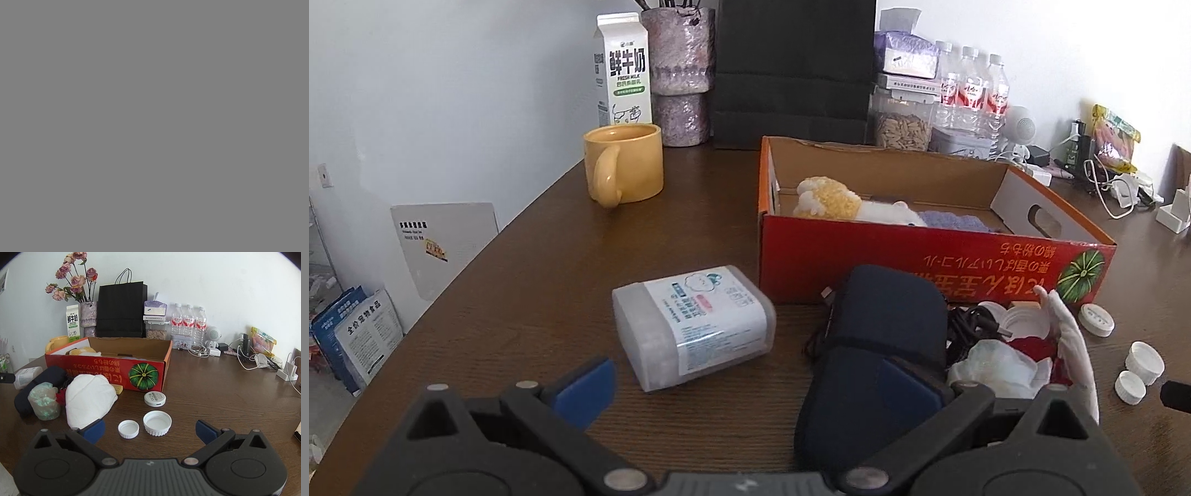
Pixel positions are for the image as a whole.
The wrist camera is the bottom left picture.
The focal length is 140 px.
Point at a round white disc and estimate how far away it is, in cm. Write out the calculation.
Pixel: (155, 398)
Edge pixels: (144, 399), (166, 399)
Apparent size = 166 - 144 = 22 px
Physical size ~ 4.1 cm
Depth = focal length * physical size / apparent size = 140 * 4.1 / 22 = 26.1 cm
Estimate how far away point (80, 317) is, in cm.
65.0
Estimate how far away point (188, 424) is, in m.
0.216
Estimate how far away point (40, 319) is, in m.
0.797
